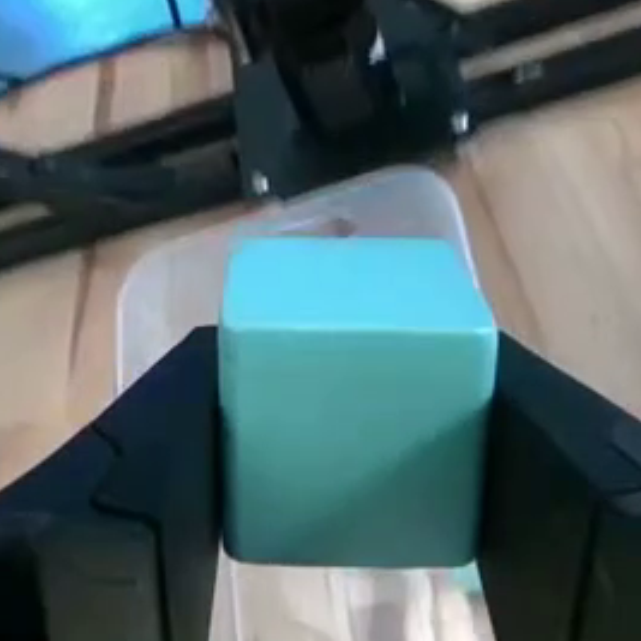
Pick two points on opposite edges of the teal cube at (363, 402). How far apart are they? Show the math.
Physical span ≈ 2.8 cm
Opposite edges: (222, 398), (489, 406)
Apparent span = √((489 - 222)² + (406 - 398)²) = 267 px
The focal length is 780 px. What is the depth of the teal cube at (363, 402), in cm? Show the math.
Depth = focal length · physical span / apparent span = 780 · 2.8 / 267 = 8.2 cm
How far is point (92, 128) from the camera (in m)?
0.54
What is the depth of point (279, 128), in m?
0.43
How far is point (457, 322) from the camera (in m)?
0.08
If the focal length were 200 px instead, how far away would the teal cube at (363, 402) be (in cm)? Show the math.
Depth = focal length · physical span / apparent span = 200 · 2.8 / 267 = 2.1 cm
